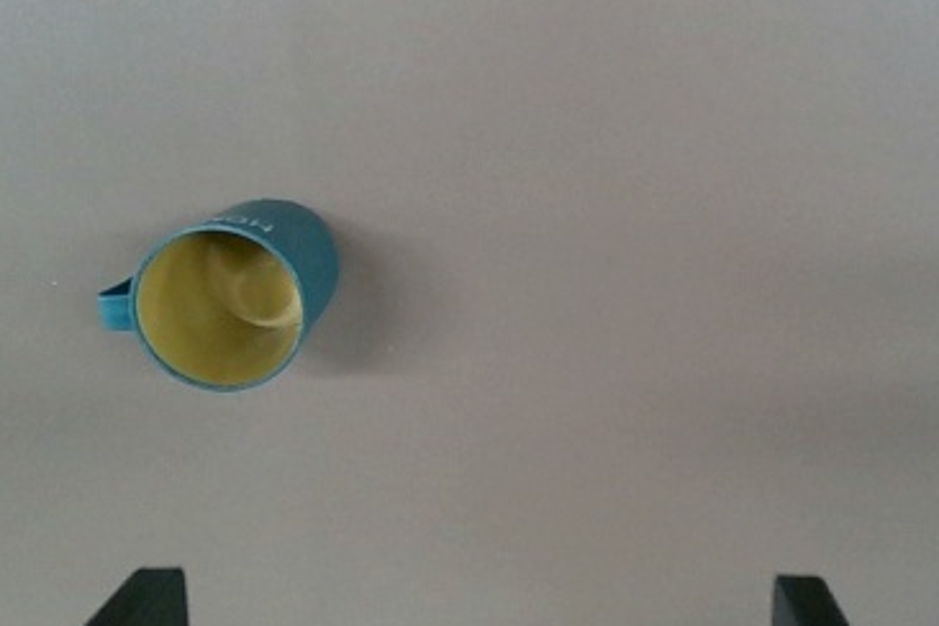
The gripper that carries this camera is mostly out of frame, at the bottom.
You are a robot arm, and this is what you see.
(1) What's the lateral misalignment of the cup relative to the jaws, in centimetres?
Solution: left: 16.7 cm
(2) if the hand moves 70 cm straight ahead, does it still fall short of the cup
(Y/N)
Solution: N
